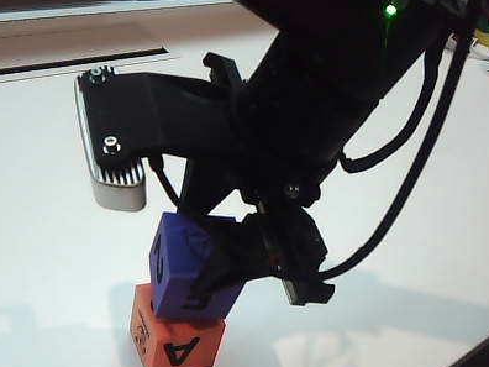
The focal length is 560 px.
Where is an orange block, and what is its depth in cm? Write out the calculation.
Position in the image: (173, 346)
Opposite edges: (130, 326), (215, 354)
Span in the image = sqrt((215 - 130)**2 + (354 - 326)**2) = 89 px
Actual span ~ 6.7 cm
Depth = focal length * actual span / span in the image = 560 * 6.7 / 89 = 42.2 cm
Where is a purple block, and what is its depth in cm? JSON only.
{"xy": [180, 250], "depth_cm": 34.6}
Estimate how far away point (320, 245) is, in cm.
28.4
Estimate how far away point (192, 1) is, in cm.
94.4
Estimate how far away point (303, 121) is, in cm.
26.3
